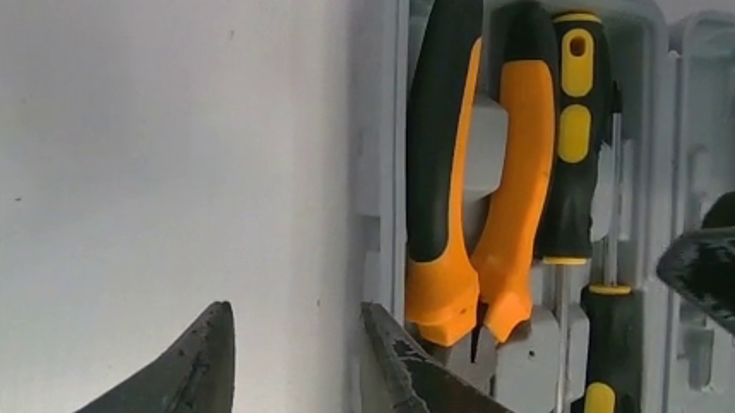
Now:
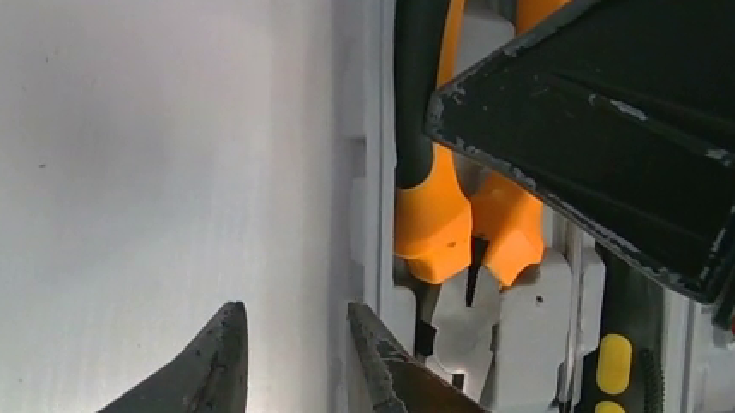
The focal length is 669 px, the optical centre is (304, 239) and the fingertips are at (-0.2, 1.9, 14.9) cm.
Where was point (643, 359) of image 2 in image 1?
[624, 404]
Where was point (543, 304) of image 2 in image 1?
[535, 357]
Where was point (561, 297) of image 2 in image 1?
[551, 351]
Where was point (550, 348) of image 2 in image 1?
[541, 397]
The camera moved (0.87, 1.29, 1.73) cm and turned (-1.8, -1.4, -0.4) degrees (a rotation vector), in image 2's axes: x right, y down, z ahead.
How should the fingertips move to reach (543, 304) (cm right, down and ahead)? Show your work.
Match in image 1: (535, 357)
Lens distortion: small
Without the rotation = (535, 357) rotated by (1.8, 1.4, 0.4) degrees = (551, 338)
Shift in y = 338 − 304 = 34 px
Pixels from centre = 338 − 239 = 99 px
Depth = (focal length × move down − pixels from centre × move ahead) ÷ shift = (669 × 1.29 − 99 × 1.73) ÷ 34 = (863.01 − 171.27) ÷ 34 = 691.74 ÷ 34 = 20.3 cm
Right of the camera = (x − centre x) × depth ÷ focal length = (543 − 304) × 20.3 ÷ 669 = 7.3 cm
Down from the camera = (y − centre y) × depth ÷ focal length = (304 − 239) × 20.3 ÷ 669 = 2.0 cm
From the fingertips = (right, down, depth) − fingertips = (7.3, 2.0, 20.3) − (-0.2, 1.9, 14.9) = (7.5, 0.1, 5.4) cm
Between the fingers? no
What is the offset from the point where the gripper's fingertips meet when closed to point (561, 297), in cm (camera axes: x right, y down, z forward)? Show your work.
Match in image 1: (551, 351)
Lens distortion: small
Without the rotation = (551, 351) rotated by (1.8, 1.4, 0.4) degrees = (568, 332)
Shift in y = 332 − 297 = 35 px
Pixels from centre = 332 − 239 = 93 px
Depth = (focal length × move down − pixels from centre × move ahead) ÷ shift = (669 × 1.29 − 93 × 1.73) ÷ 35 = (863.01 − 160.89) ÷ 35 = 702.12 ÷ 35 = 20.1 cm
Right of the camera = (x − centre x) × depth ÷ focal length = (561 − 304) × 20.1 ÷ 669 = 7.7 cm
Down from the camera = (y − centre y) × depth ÷ focal length = (297 − 239) × 20.1 ÷ 669 = 1.7 cm
From the fingertips = (right, down, depth) − fingertips = (7.7, 1.7, 20.1) − (-0.2, 1.9, 14.9) = (7.9, -0.2, 5.2) cm
Between the fingers? no
